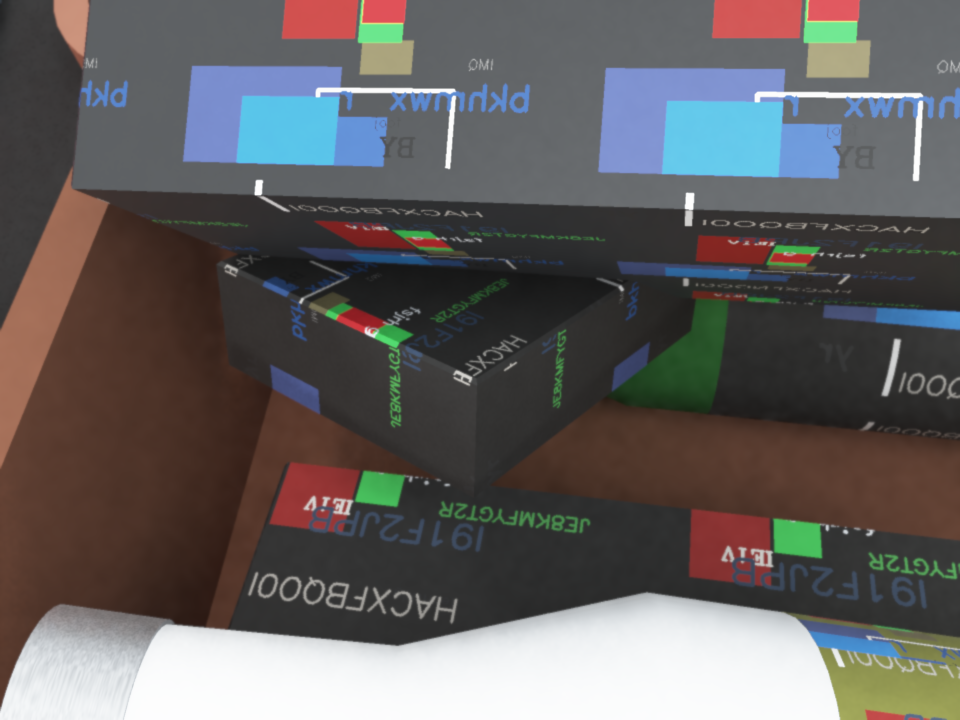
Prompt: need distance the spot at pixel (210, 107) to the box at pixel (442, 352)
Answer in a sentence.
Response: The direct distance between the spot at pixel (210, 107) and the box at pixel (442, 352) works out to 2.3 inches.

Prompt: From this vantage point, how far off is the box at pixel (442, 352)? Answer in a sentence.
Response: The camera's distance to the box at pixel (442, 352) comes out to 7.2 inches.

Prompt: Pick the farther one: the spot at pixel (852, 253) or the spot at pixel (832, 174). Answer in a sentence.
Response: Measured from the camera, the farther of the spot at pixel (852, 253) and the spot at pixel (832, 174) is the spot at pixel (852, 253).

Prompt: Tell me the distance from the viewpoint to the spot at pixel (34, 661). Answer in a sentence.
Response: The scene depth at the spot at pixel (34, 661) is 5.6 inches.

Prompt: How far does the spot at pixel (306, 419) lie from the point of view of this shot? Answer in a sentence.
Response: The camera's distance to the spot at pixel (306, 419) comes out to 12.2 inches.

Prompt: Camera-to-spot at pixel (210, 107) range? Answer in a sentence.
Response: The camera is separated from the spot at pixel (210, 107) by 6.0 inches.

